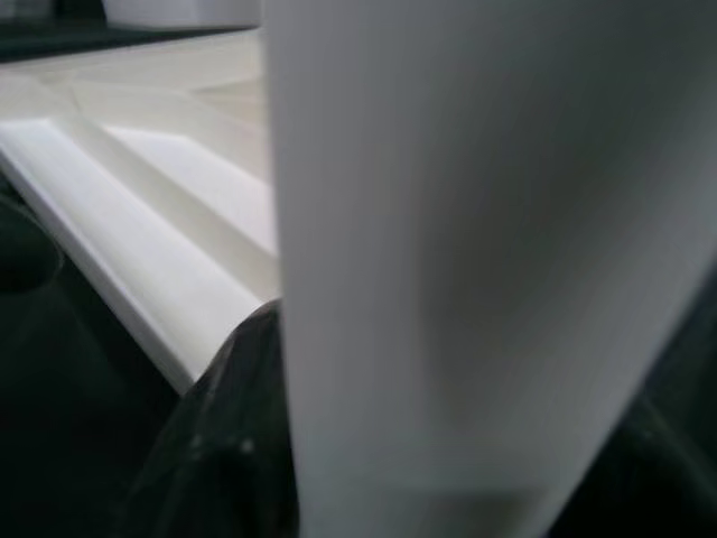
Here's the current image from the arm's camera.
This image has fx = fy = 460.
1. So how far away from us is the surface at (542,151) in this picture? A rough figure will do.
2 in.
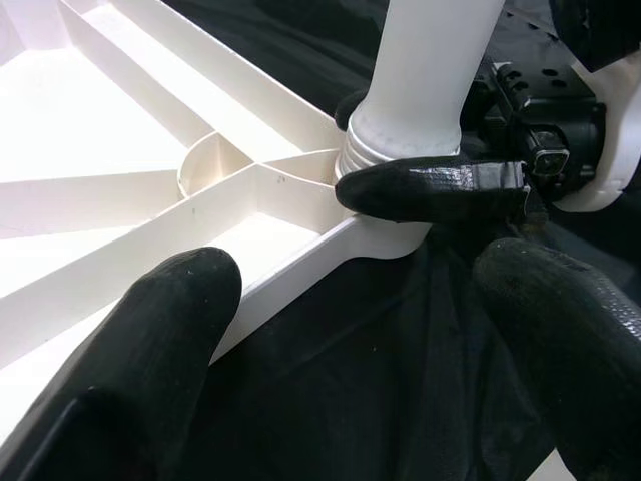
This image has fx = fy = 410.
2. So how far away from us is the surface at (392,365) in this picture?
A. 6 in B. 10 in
A
